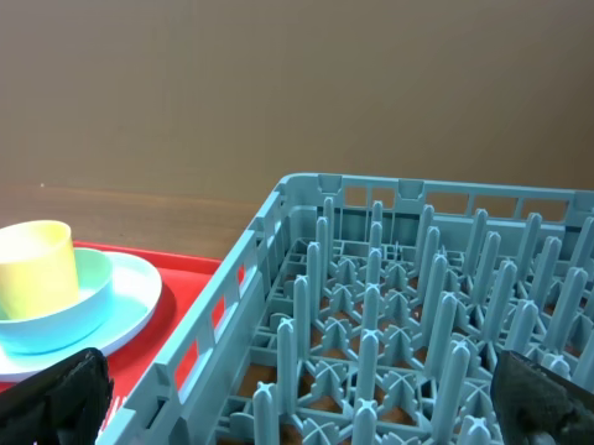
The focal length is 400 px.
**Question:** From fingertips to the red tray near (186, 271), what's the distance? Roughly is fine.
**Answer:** 40 centimetres

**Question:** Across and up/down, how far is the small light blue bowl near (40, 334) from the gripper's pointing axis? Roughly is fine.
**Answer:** left by 21 centimetres, then down by 14 centimetres

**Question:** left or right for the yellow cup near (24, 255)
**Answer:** left

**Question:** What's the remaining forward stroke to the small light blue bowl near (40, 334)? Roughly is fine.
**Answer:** 18 centimetres

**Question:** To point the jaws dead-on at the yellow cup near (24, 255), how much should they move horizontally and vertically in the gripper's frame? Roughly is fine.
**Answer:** left by 24 centimetres, then down by 10 centimetres

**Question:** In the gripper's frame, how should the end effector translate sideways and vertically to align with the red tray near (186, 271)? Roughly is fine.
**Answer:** left by 13 centimetres, then down by 18 centimetres

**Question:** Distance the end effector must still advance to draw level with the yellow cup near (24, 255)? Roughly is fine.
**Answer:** 23 centimetres

